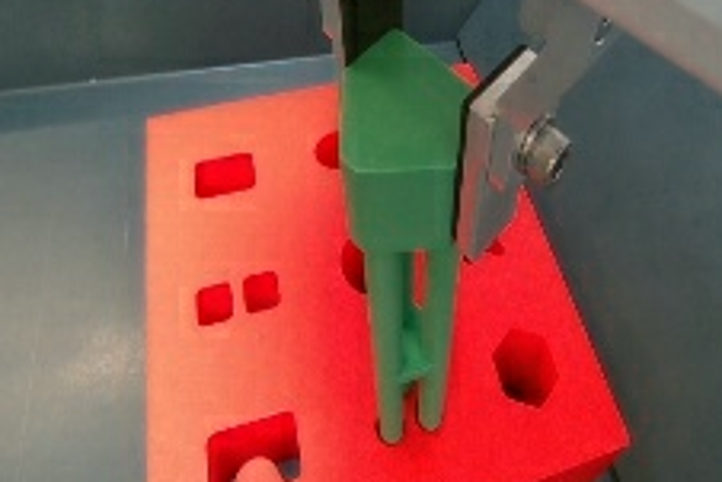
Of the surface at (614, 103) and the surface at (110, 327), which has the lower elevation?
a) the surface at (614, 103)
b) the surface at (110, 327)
b
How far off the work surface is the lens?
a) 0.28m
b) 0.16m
a
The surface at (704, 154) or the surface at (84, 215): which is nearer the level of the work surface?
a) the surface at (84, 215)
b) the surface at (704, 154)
a
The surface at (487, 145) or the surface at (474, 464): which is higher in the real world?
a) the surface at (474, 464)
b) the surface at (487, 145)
b
